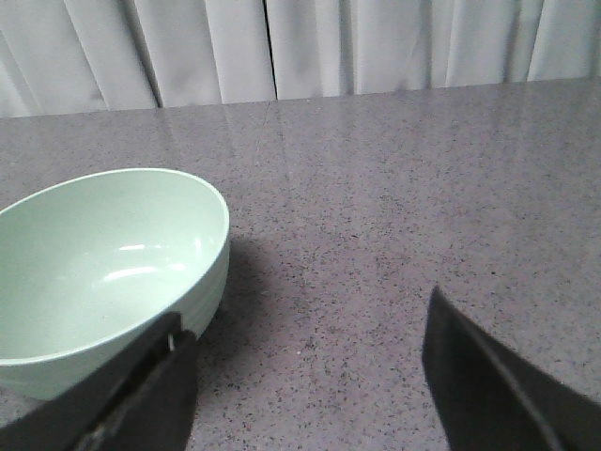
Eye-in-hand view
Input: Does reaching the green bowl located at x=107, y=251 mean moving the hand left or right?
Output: Left
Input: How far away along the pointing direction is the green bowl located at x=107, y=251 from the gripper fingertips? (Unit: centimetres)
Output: 27.4 cm
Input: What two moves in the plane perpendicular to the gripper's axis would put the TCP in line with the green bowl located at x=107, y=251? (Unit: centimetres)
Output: Left: 17.3 cm / down: 10.3 cm
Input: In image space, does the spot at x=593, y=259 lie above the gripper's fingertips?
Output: Yes
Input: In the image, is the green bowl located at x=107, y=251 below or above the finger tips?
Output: Above
